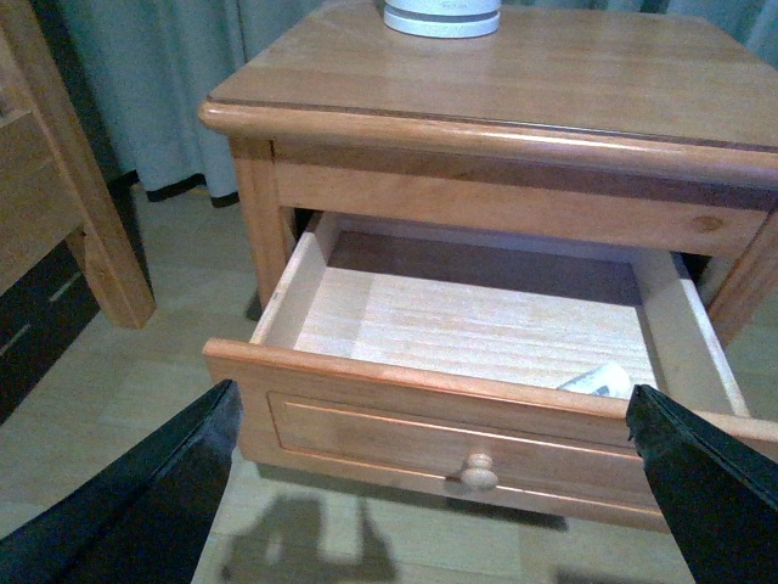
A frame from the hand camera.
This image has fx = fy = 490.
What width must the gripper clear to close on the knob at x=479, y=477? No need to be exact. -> It's about 0.02 meters across.
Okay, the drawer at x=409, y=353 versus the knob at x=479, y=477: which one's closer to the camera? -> The knob is nearer the lens.
